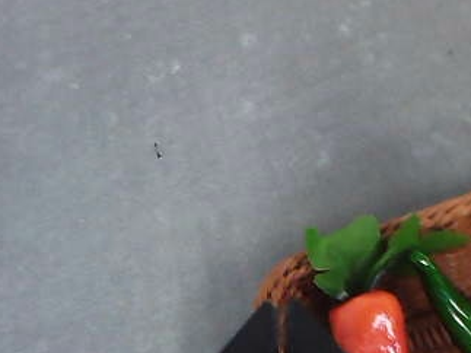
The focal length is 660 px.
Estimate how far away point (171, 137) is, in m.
0.527
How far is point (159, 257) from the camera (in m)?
0.467
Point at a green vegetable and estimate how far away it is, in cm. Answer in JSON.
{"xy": [353, 254], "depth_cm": 35.7}
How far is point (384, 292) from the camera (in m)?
0.346
